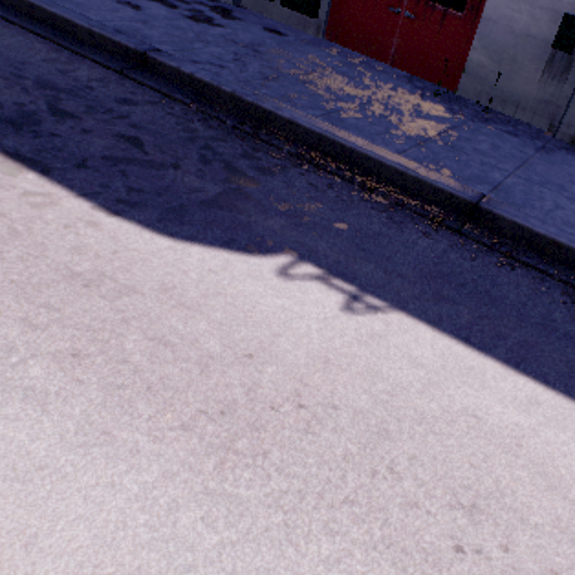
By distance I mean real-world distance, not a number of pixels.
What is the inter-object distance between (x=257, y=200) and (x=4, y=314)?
2732 millimetres

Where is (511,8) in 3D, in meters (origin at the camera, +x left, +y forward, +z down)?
(-3.86, 9.71, -4.74)

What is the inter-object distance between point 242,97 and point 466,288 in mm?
4111

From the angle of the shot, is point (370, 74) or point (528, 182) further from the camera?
point (370, 74)

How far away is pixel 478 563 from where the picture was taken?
9.81 ft

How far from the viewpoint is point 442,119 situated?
9.11 meters

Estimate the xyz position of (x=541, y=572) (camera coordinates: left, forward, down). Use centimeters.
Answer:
(-140, 299, 158)

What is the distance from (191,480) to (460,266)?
3.64 m

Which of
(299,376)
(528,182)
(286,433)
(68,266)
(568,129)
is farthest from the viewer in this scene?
(568,129)

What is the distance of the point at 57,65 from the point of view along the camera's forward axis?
815 centimetres

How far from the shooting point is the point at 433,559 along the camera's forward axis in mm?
2977

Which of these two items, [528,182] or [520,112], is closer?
[528,182]

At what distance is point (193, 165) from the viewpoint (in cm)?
647

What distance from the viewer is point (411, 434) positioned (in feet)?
12.2

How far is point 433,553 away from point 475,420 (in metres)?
1.17

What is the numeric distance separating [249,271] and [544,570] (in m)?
3.11

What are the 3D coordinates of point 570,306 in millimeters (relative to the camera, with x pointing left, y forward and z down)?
(-2850, 5504, 193)

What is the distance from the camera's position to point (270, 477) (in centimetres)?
328

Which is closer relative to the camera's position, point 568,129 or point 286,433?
point 286,433

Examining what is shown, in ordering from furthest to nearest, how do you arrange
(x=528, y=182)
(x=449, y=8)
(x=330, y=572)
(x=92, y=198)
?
(x=449, y=8) → (x=528, y=182) → (x=92, y=198) → (x=330, y=572)

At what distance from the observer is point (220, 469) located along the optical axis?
3.28 metres

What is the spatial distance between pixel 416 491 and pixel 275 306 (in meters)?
1.87

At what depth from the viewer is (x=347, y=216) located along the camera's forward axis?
6188 millimetres
